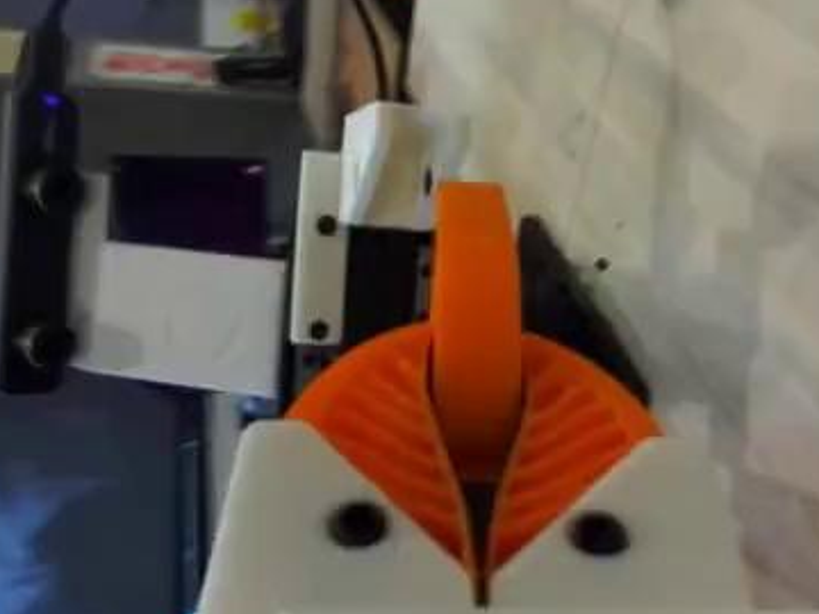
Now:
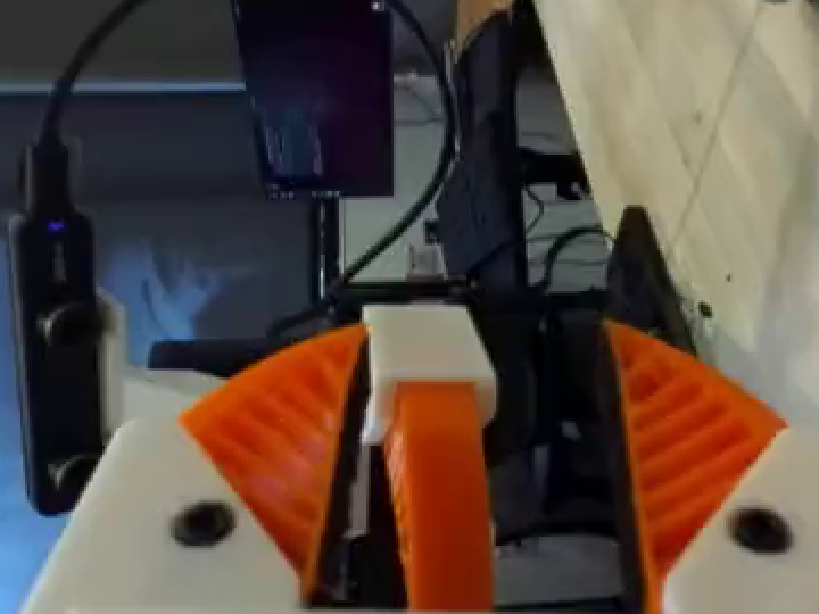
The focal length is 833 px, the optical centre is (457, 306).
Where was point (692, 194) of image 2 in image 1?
[581, 178]
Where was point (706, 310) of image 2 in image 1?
[602, 264]
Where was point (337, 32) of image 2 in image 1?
[215, 193]
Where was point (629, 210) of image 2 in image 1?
[525, 219]
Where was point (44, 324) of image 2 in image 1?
[31, 188]
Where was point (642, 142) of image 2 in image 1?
[532, 162]
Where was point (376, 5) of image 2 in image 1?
[253, 169]
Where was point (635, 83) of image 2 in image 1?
[522, 119]
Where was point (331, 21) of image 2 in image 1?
[208, 183]
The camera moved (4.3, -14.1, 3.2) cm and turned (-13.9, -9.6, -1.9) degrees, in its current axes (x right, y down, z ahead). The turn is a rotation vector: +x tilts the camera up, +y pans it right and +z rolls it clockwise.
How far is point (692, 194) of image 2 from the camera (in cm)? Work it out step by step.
In image 1: (581, 178)
Lens distortion: small
With the camera's turn undone = (581, 178) rotated by (13.9, 9.6, 1.9) degrees = (752, -45)
Shift in y = -45 - 194 = -239 px
Pixels from centre = -45 - 306 = -351 px
Depth = (focal length × move down - pixels from centre × move ahead) / shift = (833 × (-14.1) - (-351) × 3.2) / (-239) = (-11745.3 - (-1123.2)) / (-239) = -10622.1 / (-239) = 44.4 cm
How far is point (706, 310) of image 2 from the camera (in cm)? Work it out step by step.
In image 1: (602, 264)
Lens distortion: small
With the camera's turn undone = (602, 264) rotated by (13.9, 9.6, 1.9) degrees = (767, 55)
Shift in y = 55 - 310 = -255 px
Pixels from centre = 55 - 306 = -251 px
Depth = (focal length × move down - pixels from centre × move ahead) / shift = (833 × (-14.1) - (-251) × 3.2) / (-255) = (-11745.3 - (-803.2)) / (-255) = -10942.1 / (-255) = 42.9 cm
